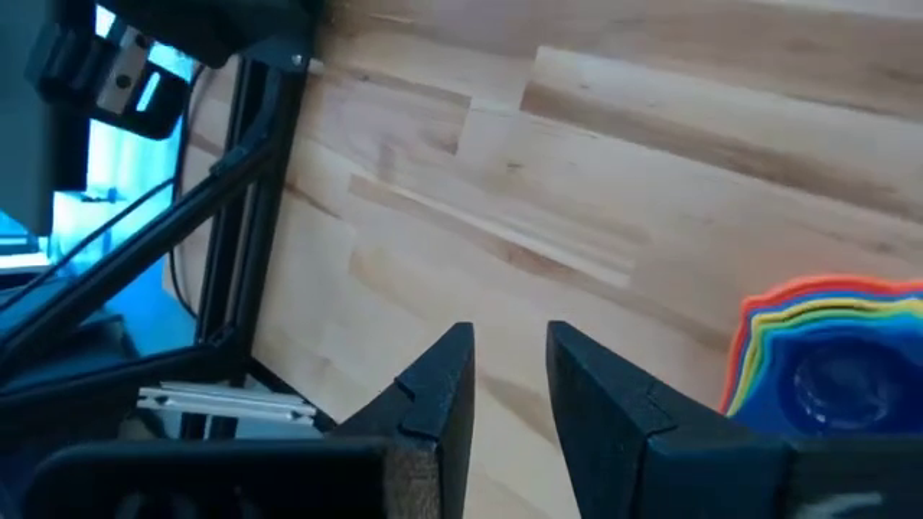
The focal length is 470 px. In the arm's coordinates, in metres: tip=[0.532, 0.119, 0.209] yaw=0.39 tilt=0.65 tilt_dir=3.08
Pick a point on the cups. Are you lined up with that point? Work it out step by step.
Cups: at (828, 359)
Spot straight below the gripper: (683, 267)
Error right in the picture ≈ 0.069 m
Error up in the picture ≈ -0.029 m
Picture right, in the arm's axes = (cos(yaw), sin(yaw)) = (cos(0.39), sin(0.39)) = (0.925, 0.380)
Picture up, in the arm's axes = (-sin(yaw), cos(yaw)) = (-0.380, 0.925)
Move = error right × picture right + error up × picture up = 0.069 × (0.925, 0.380) + (-0.029) × (-0.380, 0.925) = (0.075, -0.001) m
Goal = tip + move = (0.532, 0.119) + (0.075, -0.001) = (0.607, 0.118) m
Length of the move = √(0.075² + (-0.001)²) = 0.075 m
Lined up (within 0.02 m)? 0.075 ≥ 0.02, so no
